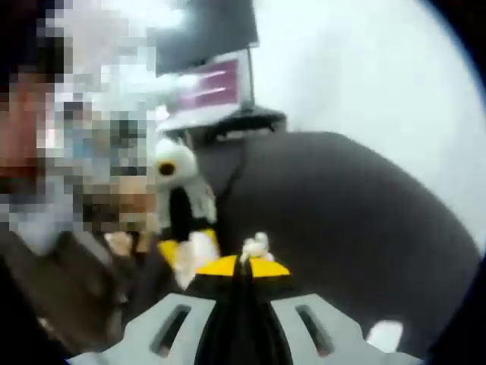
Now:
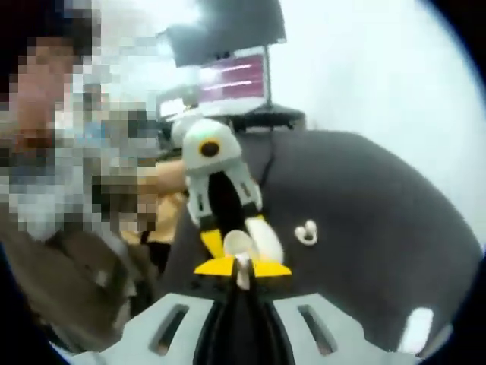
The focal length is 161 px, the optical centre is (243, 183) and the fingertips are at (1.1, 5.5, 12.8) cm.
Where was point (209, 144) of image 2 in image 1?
[166, 165]
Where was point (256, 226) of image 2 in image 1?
[201, 239]
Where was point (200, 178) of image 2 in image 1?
[163, 193]
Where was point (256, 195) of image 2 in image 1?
[209, 209]
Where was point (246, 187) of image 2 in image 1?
[201, 201]
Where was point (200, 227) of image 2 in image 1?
[162, 238]
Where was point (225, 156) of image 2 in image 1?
[182, 174]
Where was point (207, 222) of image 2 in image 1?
[167, 234]
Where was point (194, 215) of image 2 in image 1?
[159, 227]
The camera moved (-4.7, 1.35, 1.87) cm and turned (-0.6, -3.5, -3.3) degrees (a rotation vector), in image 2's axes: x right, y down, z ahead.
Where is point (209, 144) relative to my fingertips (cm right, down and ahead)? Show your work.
Match in image 1: (166, 165)
Lens distortion: too large to triangulate
Depth ≈ 17.6 cm
Right of the camera = (x - centre x) · depth / focal length = (209 - 243) · 17.6 / 161 = -3.7 cm
Down from the camera = (y - centre y) · depth / focal length = (144 - 183) · 17.6 / 161 = -4.3 cm
From the fingertips = (right, down, depth) - fingertips = (-3.7, -4.3, 17.6) - (1.1, 5.5, 12.8) = (-4.8, -9.8, 4.8) cm
Between the fingers? no
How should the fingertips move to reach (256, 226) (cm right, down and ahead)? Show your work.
Match in image 1: (201, 239)
Lens distortion: too large to triangulate
Depth ≈ 13.9 cm
Right of the camera = (x - centre x) · depth / focal length = (256 - 243) · 13.9 / 161 = 1.1 cm
Down from the camera = (y - centre y) · depth / focal length = (226 - 183) · 13.9 / 161 = 3.7 cm
From the fingertips = (right, down, depth) - fingertips = (1.1, 3.7, 13.9) - (1.1, 5.5, 12.8) = (0.0, -1.8, 1.1) cm
Between the fingers? maybe
